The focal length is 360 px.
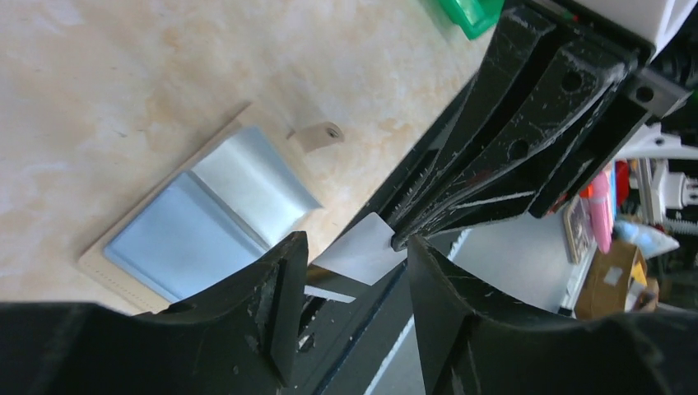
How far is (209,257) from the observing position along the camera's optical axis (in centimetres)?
25.5

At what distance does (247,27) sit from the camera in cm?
27.0

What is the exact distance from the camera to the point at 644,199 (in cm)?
115.6

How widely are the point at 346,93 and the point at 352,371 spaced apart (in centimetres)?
27.9

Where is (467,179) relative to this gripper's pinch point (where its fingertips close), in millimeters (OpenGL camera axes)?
(53, 28, -17)

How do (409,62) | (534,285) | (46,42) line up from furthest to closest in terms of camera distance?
1. (534,285)
2. (409,62)
3. (46,42)

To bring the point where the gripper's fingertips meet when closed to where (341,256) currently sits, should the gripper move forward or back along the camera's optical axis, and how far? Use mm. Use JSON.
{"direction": "forward", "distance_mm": 27}

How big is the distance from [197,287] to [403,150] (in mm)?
251

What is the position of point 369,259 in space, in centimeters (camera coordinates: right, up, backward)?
(0.8, -3.3, -19.1)

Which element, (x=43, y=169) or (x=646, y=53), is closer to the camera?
(x=646, y=53)

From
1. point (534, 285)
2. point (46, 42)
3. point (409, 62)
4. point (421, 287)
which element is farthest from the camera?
point (534, 285)

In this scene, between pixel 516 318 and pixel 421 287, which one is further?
pixel 421 287

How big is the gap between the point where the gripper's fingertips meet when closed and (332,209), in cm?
18.9

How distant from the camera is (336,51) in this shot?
1.072ft

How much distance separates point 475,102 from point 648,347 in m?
0.148

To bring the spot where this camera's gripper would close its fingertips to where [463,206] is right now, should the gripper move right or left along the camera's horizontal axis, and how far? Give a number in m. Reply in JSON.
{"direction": "right", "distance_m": 0.058}

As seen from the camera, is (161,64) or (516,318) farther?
(161,64)

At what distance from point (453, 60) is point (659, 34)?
342mm

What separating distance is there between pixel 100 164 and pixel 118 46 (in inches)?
2.92

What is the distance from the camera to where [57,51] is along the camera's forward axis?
0.199 metres

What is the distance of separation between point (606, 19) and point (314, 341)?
0.314m

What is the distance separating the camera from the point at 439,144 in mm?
444

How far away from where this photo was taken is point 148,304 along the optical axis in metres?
0.239

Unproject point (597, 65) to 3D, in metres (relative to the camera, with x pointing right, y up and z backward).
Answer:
(0.086, 0.047, -0.125)

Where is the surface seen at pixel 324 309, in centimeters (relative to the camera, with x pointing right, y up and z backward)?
(-2.9, -10.6, -33.9)

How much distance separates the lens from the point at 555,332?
0.134 feet

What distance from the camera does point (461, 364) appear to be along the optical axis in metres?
0.071
